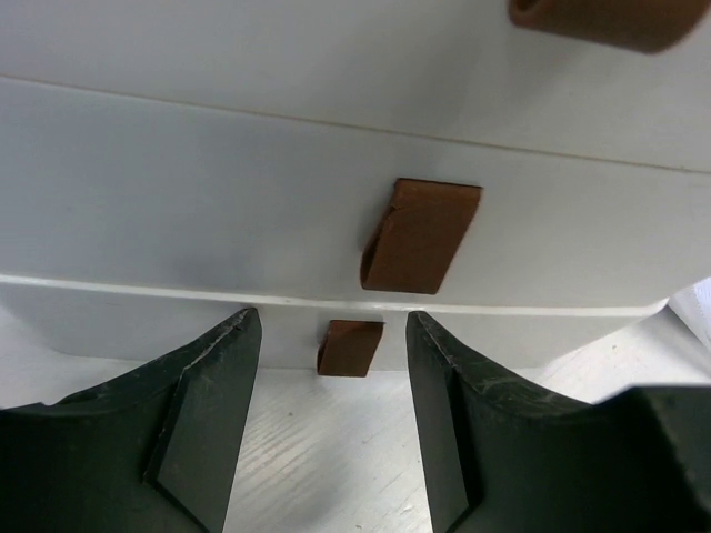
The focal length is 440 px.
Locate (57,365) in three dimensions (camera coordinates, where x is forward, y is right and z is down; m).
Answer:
(0.188, -0.127, 0.042)

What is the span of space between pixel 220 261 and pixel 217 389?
0.115ft

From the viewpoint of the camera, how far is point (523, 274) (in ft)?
0.448

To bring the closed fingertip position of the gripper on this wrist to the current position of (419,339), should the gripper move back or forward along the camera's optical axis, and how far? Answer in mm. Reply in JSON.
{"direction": "back", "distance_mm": 24}

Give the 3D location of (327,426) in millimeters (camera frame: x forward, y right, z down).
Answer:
(200, -9, 72)

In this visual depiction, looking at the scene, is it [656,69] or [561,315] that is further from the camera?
[561,315]

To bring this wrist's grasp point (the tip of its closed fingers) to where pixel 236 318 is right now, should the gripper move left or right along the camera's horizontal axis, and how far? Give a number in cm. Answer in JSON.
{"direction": "left", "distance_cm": 2.9}

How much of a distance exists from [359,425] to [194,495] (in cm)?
12.1

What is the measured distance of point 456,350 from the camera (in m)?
0.104

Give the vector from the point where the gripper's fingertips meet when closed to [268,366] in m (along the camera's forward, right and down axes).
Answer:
(0.057, -0.032, 0.029)

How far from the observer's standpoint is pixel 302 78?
2.72 inches

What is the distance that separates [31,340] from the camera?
19.1 centimetres

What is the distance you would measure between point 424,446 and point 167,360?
70 mm

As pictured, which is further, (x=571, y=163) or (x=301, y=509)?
(x=301, y=509)

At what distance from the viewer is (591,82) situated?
0.236 feet

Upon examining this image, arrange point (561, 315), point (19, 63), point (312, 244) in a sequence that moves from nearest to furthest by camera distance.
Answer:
1. point (19, 63)
2. point (312, 244)
3. point (561, 315)

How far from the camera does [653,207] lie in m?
0.108

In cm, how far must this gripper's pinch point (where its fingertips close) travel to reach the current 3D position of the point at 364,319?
1.5

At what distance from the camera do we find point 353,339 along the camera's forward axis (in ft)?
0.549

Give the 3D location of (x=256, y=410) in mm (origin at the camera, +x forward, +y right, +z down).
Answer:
(197, -41, 63)

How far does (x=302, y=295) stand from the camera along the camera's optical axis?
142mm

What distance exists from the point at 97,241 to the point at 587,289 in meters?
0.153

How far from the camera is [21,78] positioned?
0.069m

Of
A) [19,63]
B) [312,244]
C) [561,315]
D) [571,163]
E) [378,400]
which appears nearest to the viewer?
[19,63]

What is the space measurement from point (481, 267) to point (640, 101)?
6.2cm

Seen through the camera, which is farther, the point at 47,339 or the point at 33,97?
the point at 47,339
